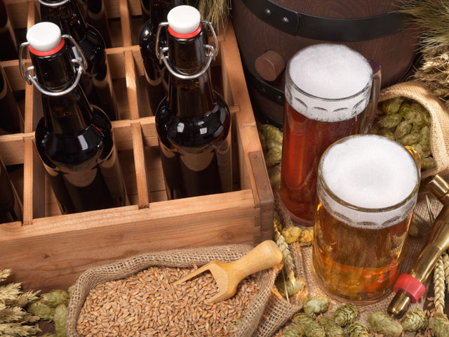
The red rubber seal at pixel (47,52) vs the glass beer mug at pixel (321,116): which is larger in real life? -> glass beer mug
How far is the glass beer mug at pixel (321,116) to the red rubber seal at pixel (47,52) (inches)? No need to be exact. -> 10
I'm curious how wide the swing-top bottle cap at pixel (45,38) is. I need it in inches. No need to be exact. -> 1
